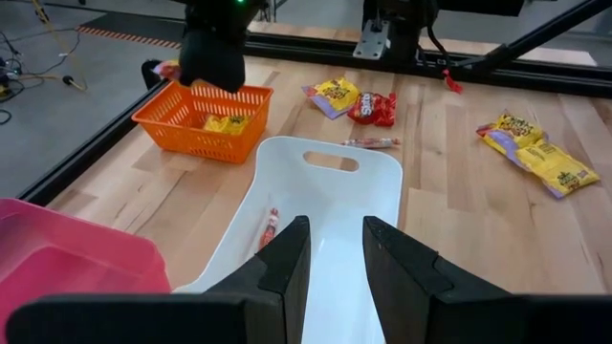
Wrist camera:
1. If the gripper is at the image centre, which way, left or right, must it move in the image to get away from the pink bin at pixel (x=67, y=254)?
right
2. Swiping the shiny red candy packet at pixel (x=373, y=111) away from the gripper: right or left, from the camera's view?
right
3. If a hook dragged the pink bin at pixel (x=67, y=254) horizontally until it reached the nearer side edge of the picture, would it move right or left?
left
